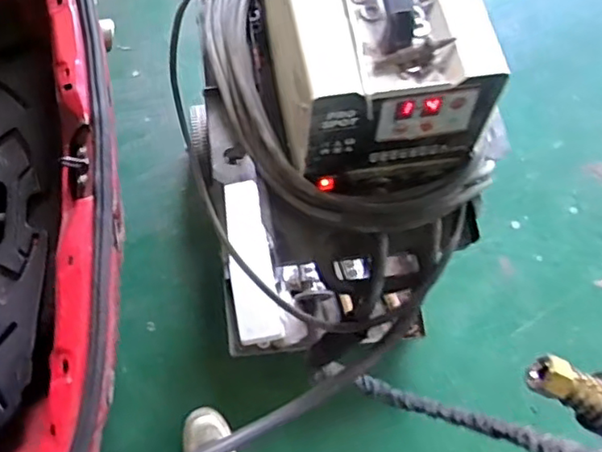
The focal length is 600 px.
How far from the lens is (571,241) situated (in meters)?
1.524

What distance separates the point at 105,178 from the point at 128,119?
0.781 m

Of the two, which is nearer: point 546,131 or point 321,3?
point 321,3

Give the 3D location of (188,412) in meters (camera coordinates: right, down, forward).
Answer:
(-0.253, 0.398, 1.322)

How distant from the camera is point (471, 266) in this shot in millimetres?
1446

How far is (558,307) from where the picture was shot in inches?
57.05

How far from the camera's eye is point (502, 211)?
59.69 inches

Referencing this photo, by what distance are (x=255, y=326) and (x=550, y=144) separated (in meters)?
0.884

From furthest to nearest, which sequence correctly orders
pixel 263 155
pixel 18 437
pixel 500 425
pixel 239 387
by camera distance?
pixel 239 387, pixel 500 425, pixel 18 437, pixel 263 155

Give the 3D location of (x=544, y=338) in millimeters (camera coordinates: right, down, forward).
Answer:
(523, 238, 1439)

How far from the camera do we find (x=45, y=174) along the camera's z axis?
93.8cm

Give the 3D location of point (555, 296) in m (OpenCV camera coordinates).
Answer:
(0.557, 0.148, 1.457)

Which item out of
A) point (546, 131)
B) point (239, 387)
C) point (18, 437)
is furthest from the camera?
point (546, 131)

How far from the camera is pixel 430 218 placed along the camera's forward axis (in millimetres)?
768

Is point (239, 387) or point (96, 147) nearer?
point (96, 147)

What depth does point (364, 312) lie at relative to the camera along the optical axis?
79.4 centimetres

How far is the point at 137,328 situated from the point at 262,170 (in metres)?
0.714

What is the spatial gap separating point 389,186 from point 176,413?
0.810 metres

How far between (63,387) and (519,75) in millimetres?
1419

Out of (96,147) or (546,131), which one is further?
(546,131)

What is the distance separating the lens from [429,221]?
2.515 feet

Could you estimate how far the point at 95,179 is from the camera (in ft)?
2.584

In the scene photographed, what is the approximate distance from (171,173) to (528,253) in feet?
2.868
